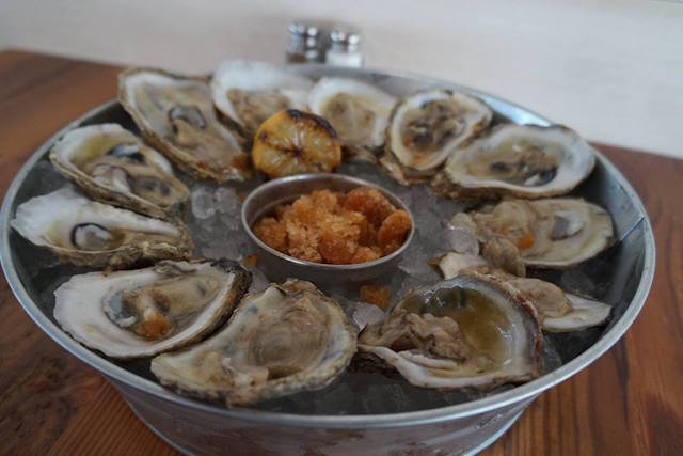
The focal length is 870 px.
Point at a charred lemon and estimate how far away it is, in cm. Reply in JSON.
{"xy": [296, 144], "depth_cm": 48.4}
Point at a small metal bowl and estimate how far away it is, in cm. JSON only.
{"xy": [302, 266], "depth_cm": 41.6}
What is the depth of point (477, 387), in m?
0.352
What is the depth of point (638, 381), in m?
0.439
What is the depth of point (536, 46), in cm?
65.7
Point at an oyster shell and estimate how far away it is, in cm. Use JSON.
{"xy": [265, 348], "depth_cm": 36.7}
